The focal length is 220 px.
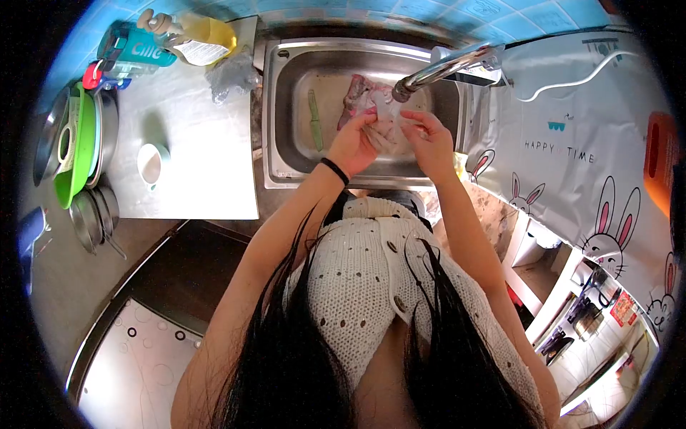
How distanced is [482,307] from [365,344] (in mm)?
121

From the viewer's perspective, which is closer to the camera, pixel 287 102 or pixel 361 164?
pixel 361 164

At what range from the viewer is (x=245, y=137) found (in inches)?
16.42

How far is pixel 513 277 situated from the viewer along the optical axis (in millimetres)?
1517

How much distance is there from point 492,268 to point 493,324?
146 millimetres

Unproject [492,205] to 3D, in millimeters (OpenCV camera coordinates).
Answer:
(1124, -69, 1511)

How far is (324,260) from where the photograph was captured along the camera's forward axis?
218mm

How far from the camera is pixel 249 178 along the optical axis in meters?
0.456

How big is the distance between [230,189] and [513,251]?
6.921 feet

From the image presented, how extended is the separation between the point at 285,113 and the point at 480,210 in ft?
4.852

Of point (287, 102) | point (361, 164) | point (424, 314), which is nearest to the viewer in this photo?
point (424, 314)

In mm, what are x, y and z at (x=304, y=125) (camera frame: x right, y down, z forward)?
(-143, -261, 598)

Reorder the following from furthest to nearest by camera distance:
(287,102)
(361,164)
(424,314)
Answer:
(287,102)
(361,164)
(424,314)

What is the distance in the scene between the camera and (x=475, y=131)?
53.9 centimetres

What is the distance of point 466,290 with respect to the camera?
0.188 metres

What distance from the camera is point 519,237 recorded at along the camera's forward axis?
58.81 inches

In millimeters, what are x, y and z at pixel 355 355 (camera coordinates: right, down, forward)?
(2, 107, 141)

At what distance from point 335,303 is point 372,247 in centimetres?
9.1

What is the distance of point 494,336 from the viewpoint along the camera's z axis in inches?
6.26

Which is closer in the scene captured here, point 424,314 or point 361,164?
point 424,314

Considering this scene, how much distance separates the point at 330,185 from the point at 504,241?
193.8cm

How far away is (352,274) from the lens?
193 mm
